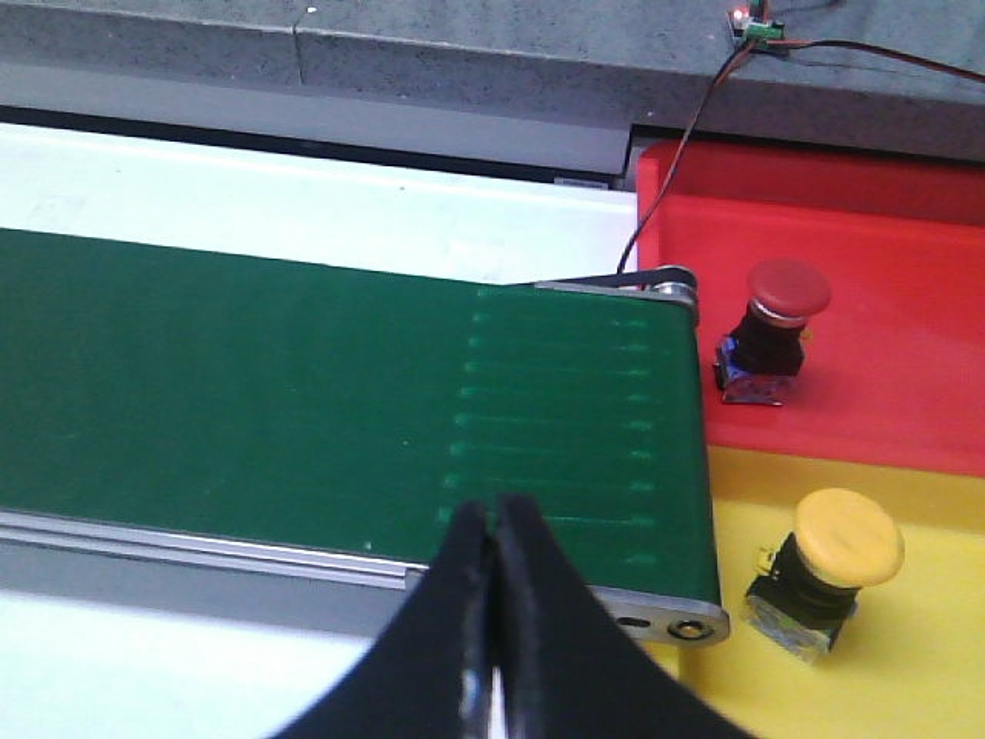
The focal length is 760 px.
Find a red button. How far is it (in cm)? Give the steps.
Location: (788, 288)
Edge pixels: (750, 287), (828, 287)
Apparent size = 828 - 750 = 78 px
Real size: about 3.6 cm
Distance = focal length * real size / apparent size = 760 * 3.6 / 78 = 35.1 cm
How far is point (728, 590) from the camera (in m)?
0.339
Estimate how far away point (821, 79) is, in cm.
46.1
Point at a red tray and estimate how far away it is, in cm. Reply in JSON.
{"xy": [890, 391], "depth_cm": 41.9}
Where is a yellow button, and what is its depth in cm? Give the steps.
Location: (850, 542)
Edge pixels: (796, 538), (901, 538)
Apparent size = 901 - 796 = 105 px
Real size: about 3.7 cm
Distance = focal length * real size / apparent size = 760 * 3.7 / 105 = 26.8 cm
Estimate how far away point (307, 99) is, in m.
0.524
